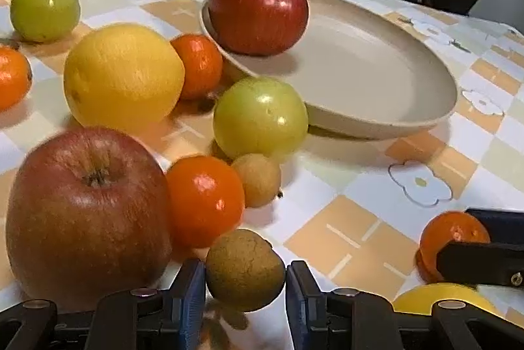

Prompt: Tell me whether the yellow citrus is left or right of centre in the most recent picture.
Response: left

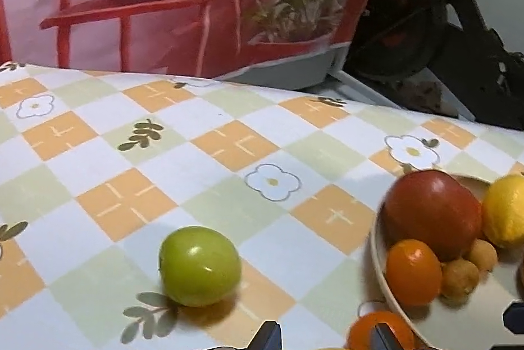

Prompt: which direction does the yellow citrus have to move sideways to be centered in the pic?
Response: left

